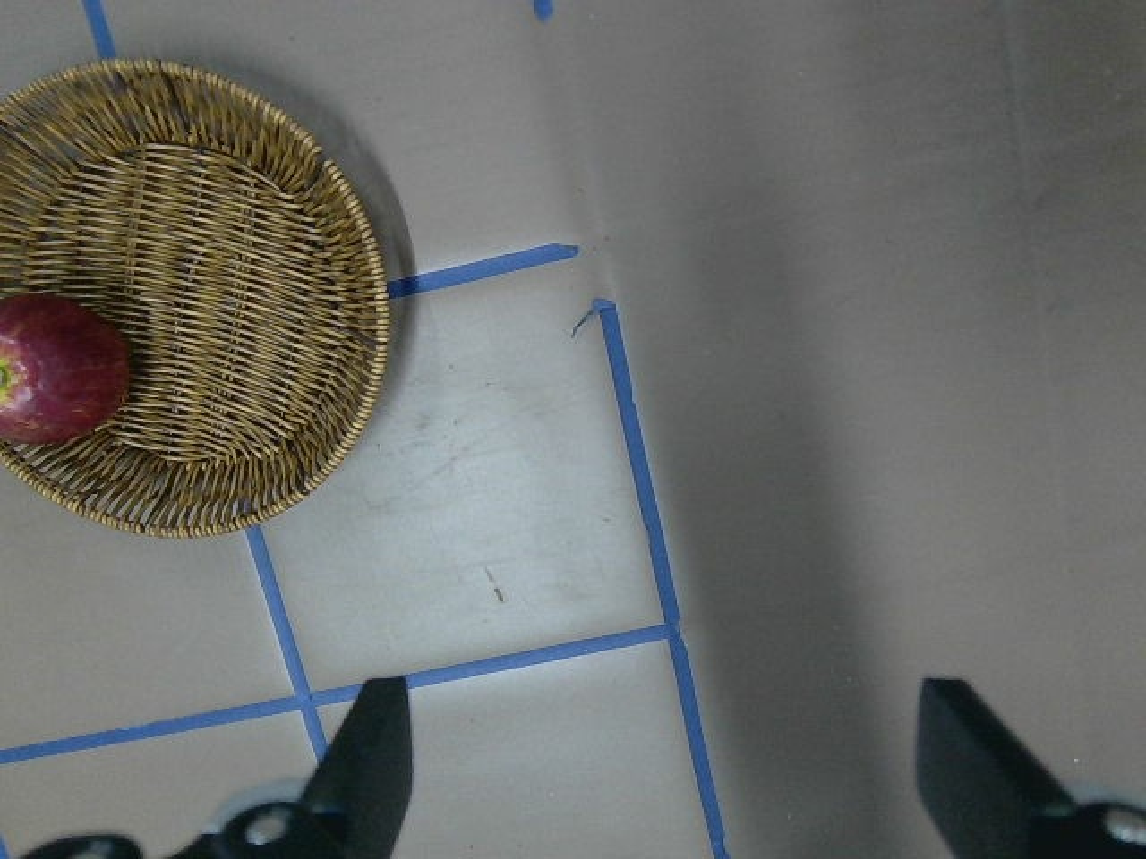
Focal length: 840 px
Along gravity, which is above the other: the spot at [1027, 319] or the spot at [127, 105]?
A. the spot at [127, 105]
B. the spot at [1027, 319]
A
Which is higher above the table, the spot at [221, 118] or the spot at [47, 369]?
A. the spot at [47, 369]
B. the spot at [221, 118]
A
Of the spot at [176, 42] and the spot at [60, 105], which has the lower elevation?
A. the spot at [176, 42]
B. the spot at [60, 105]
A
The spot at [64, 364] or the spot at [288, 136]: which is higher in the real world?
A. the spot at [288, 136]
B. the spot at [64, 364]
B
